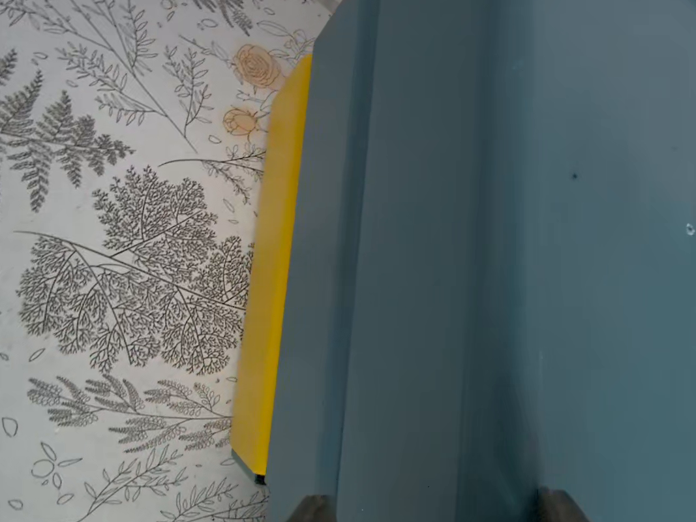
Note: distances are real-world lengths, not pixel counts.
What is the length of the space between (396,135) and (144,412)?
0.678 ft

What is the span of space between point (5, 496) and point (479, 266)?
10.05 inches

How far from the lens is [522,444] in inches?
3.37

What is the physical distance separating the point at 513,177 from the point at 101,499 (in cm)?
26.0

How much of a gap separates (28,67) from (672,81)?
0.994 ft

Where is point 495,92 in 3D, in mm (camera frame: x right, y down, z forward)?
(37, -39, 103)

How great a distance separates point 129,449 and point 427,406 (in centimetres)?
21.2

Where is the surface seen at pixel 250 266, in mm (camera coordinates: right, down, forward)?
(-58, 3, 294)

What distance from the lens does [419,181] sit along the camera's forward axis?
0.127 m

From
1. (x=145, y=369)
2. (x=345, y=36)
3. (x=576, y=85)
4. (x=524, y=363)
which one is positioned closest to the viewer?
(x=524, y=363)

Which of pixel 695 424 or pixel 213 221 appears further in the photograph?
pixel 213 221

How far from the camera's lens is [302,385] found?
178mm

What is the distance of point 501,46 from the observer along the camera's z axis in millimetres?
104

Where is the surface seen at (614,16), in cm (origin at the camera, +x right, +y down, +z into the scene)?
(8.5, -7.4, 12.7)

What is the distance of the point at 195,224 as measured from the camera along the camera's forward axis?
283 mm

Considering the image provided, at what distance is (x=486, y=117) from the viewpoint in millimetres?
103

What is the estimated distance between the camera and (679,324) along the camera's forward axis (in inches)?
5.10

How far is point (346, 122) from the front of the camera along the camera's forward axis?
0.178 meters

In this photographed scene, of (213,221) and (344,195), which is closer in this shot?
(344,195)

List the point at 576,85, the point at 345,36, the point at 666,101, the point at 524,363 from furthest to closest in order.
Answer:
the point at 345,36 → the point at 666,101 → the point at 576,85 → the point at 524,363

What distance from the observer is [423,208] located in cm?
12.2

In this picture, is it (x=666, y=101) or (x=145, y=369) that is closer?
(x=666, y=101)

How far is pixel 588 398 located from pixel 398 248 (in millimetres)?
65
